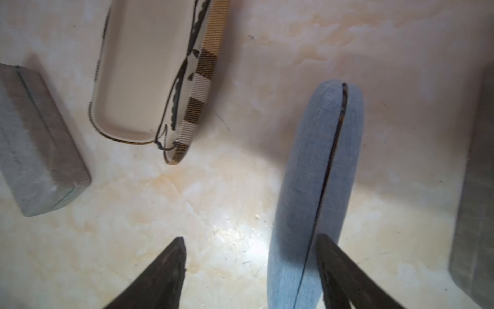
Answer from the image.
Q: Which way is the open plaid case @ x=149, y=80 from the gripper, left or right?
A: Left
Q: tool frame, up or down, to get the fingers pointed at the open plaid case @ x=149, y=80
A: Up
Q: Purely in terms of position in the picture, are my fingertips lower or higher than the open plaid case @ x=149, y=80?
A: Lower
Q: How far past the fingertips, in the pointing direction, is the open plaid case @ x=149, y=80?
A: Around 11.9 cm
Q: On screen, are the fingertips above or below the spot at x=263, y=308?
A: Above
